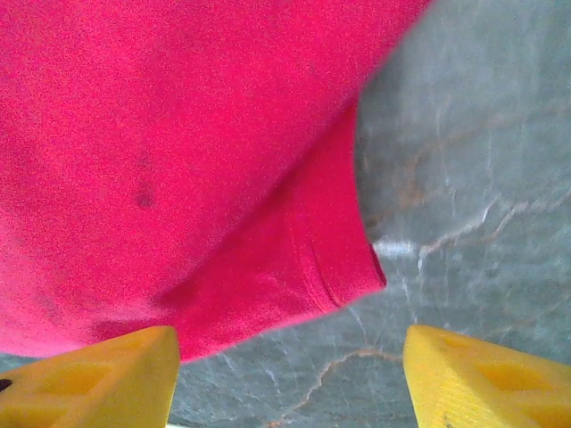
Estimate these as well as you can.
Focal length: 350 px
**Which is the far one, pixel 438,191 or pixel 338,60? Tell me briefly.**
Out of pixel 438,191 and pixel 338,60, the one further from the camera is pixel 438,191.

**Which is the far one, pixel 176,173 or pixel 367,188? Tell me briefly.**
Out of pixel 176,173 and pixel 367,188, the one further from the camera is pixel 367,188.

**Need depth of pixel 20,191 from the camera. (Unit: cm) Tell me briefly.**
Pixel 20,191 lies at roughly 13.8 cm from the camera.

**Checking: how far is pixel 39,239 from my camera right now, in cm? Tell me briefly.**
From the lens, pixel 39,239 is about 14.0 cm away.

